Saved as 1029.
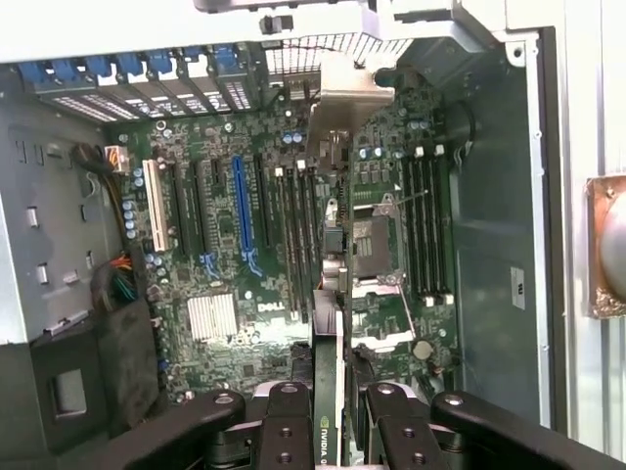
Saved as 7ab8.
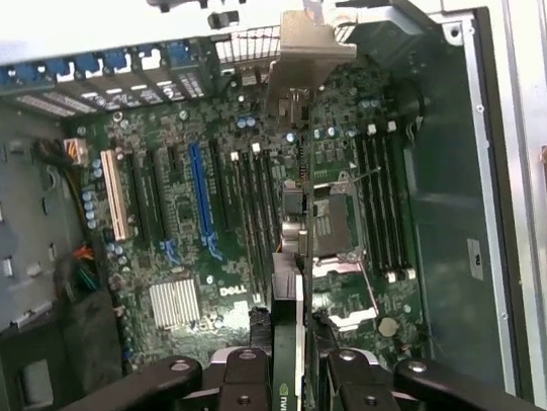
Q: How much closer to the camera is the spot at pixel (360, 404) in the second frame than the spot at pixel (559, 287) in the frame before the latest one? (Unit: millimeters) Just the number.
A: 164
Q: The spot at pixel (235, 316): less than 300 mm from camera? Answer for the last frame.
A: No
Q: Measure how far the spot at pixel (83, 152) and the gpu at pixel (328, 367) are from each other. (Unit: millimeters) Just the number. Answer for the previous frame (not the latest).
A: 280
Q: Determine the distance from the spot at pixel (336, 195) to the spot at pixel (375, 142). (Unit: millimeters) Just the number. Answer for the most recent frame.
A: 66
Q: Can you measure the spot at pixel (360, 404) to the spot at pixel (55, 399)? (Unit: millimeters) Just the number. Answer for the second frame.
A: 271
